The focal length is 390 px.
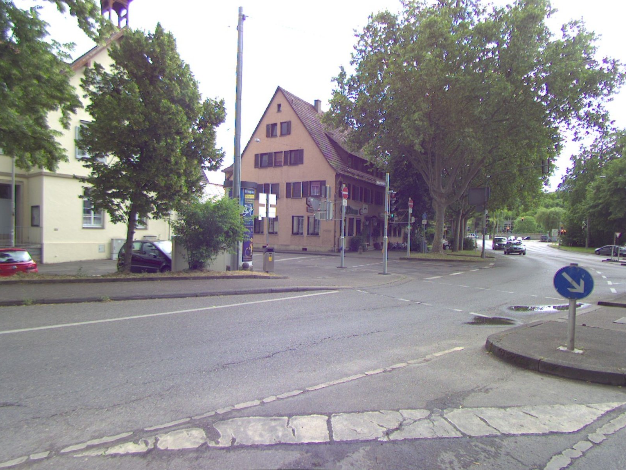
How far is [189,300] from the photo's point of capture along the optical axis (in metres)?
8.11

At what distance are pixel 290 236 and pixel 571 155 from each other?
70.9 m

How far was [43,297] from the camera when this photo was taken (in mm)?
7366

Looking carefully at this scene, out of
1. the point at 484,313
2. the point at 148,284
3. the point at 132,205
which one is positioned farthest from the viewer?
the point at 132,205

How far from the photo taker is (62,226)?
2040cm

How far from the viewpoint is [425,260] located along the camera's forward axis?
24.1 metres

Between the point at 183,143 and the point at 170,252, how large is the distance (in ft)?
13.8

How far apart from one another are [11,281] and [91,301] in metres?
2.66

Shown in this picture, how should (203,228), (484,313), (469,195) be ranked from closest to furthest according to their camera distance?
(484,313), (203,228), (469,195)

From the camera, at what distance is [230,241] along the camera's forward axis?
1275cm

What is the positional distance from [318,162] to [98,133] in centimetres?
2449

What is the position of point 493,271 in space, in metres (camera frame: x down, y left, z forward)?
(1.58, -8.20, 17.95)

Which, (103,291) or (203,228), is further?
(203,228)

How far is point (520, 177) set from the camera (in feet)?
121

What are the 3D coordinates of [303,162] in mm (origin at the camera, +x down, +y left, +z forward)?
(-6124, 827, 33815)

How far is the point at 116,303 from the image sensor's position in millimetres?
7468

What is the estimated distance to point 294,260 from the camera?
72.2 feet

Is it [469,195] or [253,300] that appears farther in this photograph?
[469,195]

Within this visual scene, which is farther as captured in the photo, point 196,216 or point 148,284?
point 196,216

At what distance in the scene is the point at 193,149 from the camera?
37.2 feet

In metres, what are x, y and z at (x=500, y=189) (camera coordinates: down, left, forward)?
(-5.02, -21.43, 45.44)

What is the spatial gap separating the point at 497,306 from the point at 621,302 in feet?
10.7

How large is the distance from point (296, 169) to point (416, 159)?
35.8ft
